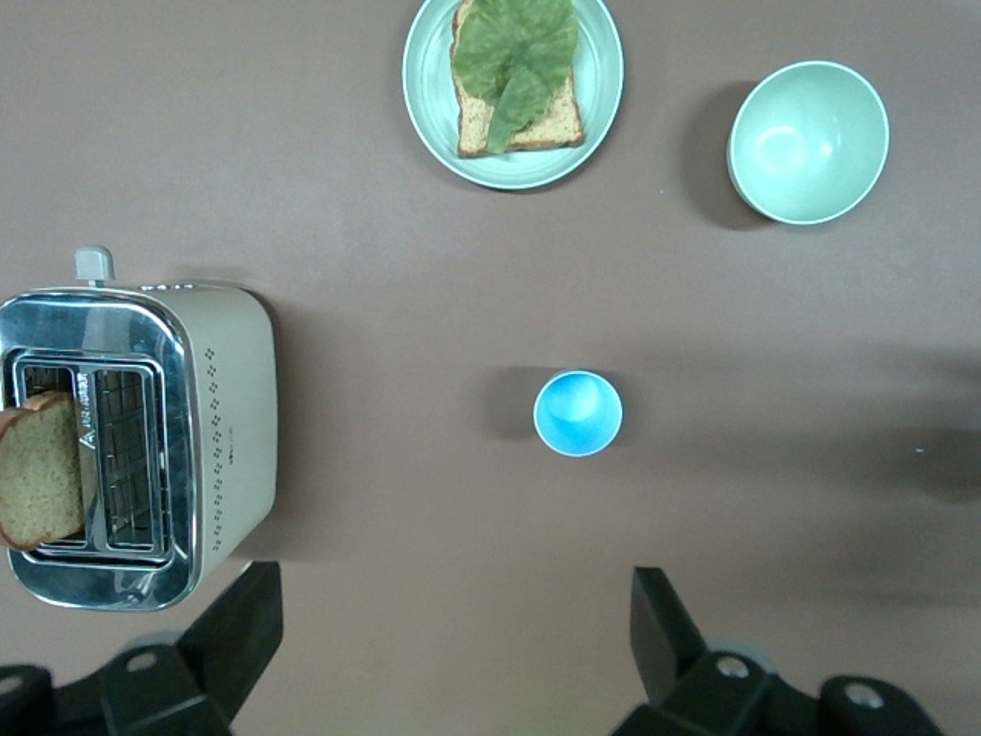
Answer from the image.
Query: To bring the toaster to the blue cup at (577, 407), should the robot move it toward the left or the right side of the image?
1: left 2: right
Result: 2: right
Query: With a forward move of 0.5 m, do the fingertips end up short of where they'd be level with the toaster?
1: No 2: Yes
Result: 1: No
